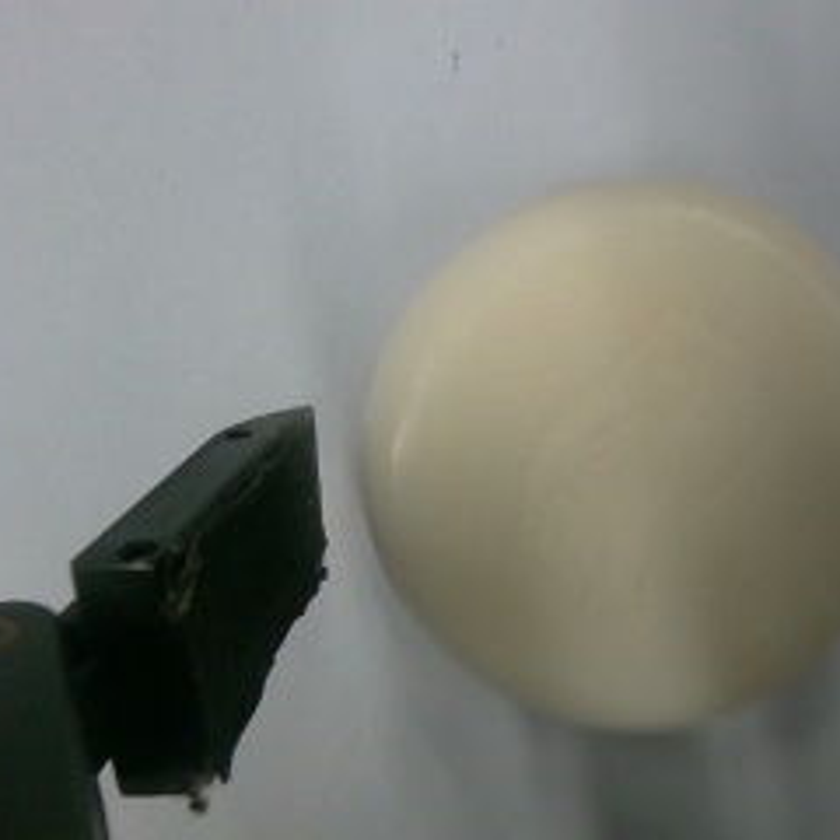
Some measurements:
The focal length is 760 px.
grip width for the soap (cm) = 6.1
